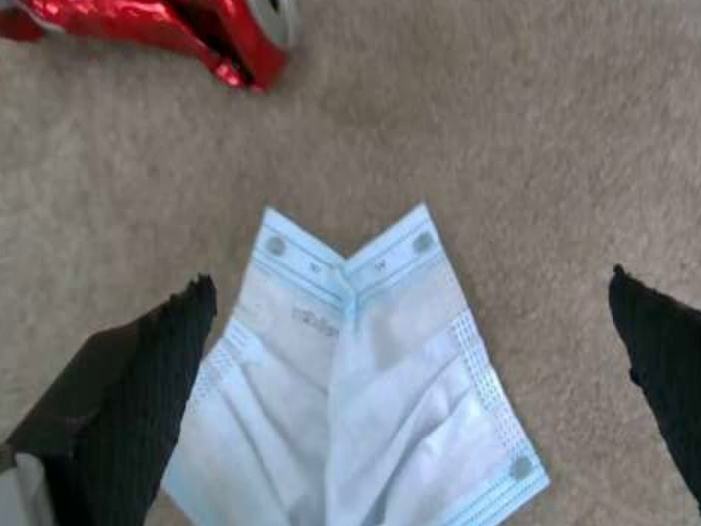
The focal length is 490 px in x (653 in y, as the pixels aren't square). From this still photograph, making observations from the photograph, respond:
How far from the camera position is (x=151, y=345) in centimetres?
9.5

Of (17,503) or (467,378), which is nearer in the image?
(17,503)

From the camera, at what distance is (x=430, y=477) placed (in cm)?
16.2

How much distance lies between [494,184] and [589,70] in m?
0.052

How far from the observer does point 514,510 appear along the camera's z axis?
0.537 feet

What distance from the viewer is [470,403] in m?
0.168

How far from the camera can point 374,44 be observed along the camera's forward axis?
20.2 centimetres

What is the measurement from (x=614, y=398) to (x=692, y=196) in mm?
66

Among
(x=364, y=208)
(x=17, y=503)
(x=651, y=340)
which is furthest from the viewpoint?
(x=364, y=208)

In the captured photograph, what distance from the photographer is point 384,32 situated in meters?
0.202

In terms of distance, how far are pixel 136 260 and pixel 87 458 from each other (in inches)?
5.40

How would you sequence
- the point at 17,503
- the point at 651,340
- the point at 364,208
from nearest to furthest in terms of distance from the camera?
the point at 17,503
the point at 651,340
the point at 364,208

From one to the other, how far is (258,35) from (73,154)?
9.4cm

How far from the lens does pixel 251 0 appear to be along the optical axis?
16.7cm

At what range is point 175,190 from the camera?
0.665ft

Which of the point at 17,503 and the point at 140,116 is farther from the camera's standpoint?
the point at 140,116

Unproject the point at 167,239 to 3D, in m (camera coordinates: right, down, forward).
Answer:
(-0.073, -0.007, 0.200)

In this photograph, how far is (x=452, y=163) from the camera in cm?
19.1

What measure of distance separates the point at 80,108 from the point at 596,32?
0.702 ft

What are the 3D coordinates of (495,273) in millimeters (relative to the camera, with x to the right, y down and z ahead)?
(56, 3, 182)

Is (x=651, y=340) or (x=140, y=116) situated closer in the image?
(x=651, y=340)

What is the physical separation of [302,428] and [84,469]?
101 mm

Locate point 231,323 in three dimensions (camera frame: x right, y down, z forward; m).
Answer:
(-0.043, 0.017, 0.180)
